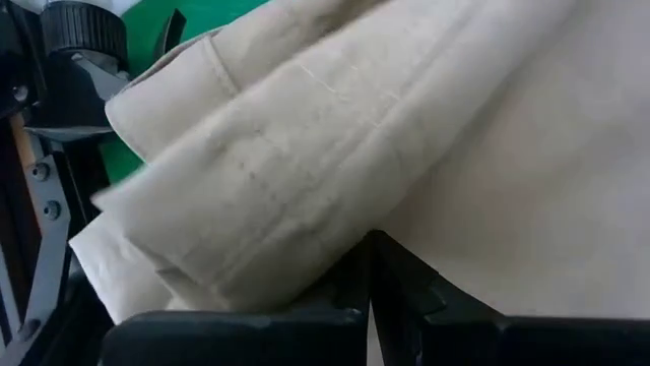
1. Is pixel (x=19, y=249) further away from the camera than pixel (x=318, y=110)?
yes
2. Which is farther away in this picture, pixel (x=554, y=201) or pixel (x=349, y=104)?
pixel (x=554, y=201)
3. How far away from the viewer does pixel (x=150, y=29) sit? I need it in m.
0.172
